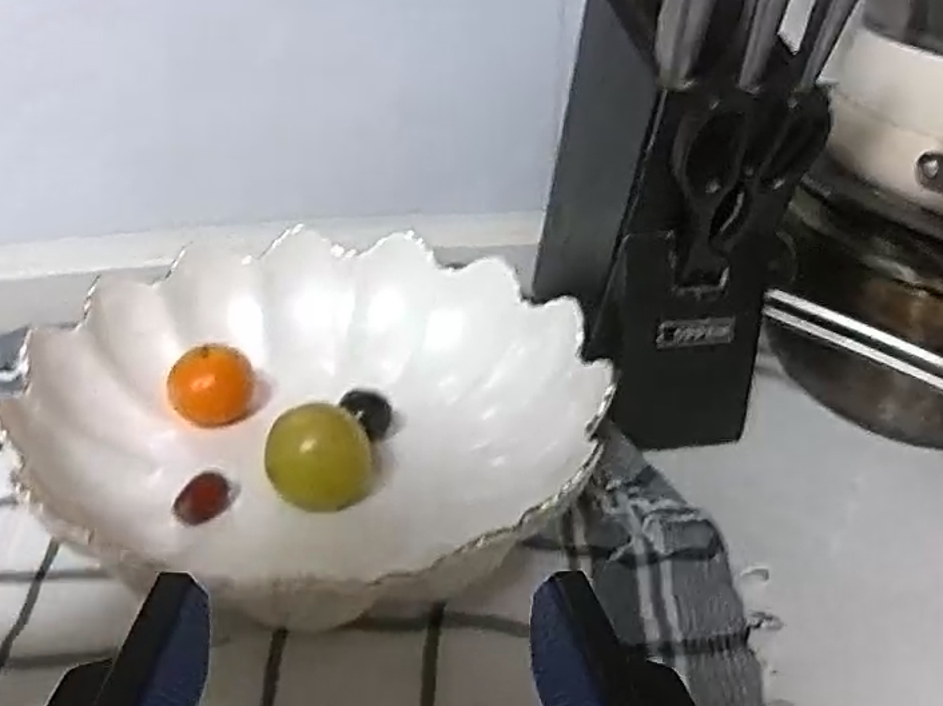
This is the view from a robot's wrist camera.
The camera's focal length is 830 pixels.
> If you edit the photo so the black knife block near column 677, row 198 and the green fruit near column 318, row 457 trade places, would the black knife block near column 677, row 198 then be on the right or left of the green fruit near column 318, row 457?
Left
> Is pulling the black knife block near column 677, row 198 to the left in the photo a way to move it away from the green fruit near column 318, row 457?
No
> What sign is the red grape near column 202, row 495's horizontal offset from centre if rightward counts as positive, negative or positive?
Negative
